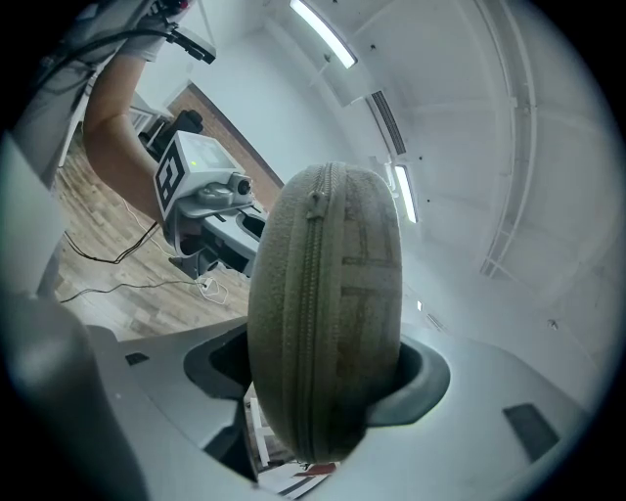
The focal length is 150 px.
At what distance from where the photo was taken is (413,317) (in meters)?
6.38

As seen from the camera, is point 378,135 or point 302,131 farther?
point 302,131

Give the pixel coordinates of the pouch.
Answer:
[328,313]

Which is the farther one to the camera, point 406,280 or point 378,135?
point 406,280

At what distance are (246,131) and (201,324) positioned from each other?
3355mm

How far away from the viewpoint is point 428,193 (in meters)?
2.35

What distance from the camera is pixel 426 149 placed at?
5.732ft

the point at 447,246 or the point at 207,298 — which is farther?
the point at 447,246

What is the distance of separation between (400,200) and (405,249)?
1.51m

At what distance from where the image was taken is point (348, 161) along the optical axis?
10.735 ft

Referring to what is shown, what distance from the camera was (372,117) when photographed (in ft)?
5.01

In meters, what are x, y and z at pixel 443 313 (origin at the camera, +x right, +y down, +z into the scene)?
(2.634, 1.365, 2.214)

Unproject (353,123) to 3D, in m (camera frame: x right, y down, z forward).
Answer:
(0.654, -1.903, 1.881)

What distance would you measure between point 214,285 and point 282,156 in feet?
9.31

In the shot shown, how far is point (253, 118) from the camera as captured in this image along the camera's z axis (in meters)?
2.29

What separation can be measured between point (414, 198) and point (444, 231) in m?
1.33

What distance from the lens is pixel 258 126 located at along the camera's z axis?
7.941 feet

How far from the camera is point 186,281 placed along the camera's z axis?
1.28 m
